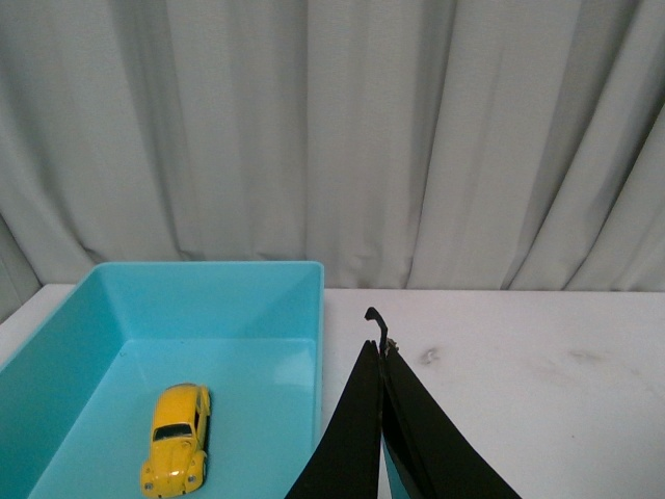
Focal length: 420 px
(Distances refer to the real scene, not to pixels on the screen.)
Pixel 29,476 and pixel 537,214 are 56.8 centimetres apart.
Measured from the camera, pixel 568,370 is 45.4 centimetres away.
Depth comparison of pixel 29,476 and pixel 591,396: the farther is pixel 591,396.
